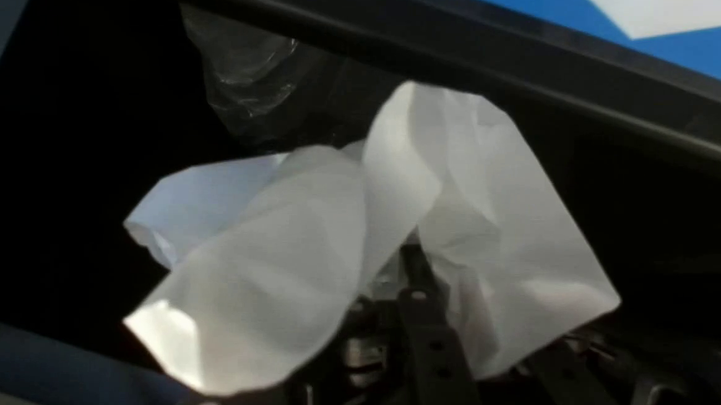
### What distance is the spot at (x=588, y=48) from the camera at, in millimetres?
155 mm

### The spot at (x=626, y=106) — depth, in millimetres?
155 mm

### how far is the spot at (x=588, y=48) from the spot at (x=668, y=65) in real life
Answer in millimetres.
28 mm

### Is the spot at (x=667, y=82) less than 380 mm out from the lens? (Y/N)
Y

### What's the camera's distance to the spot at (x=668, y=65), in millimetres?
157 mm

